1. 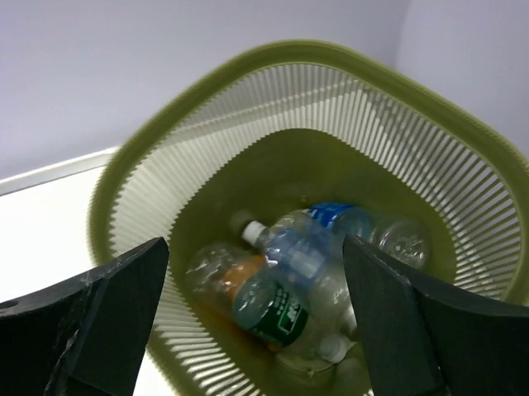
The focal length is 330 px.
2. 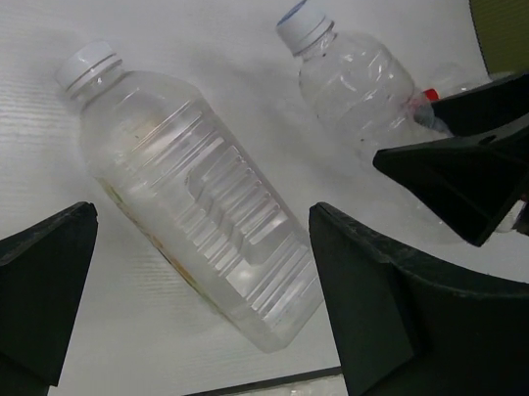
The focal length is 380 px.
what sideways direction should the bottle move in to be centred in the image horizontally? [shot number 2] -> right
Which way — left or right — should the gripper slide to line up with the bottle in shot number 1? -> right
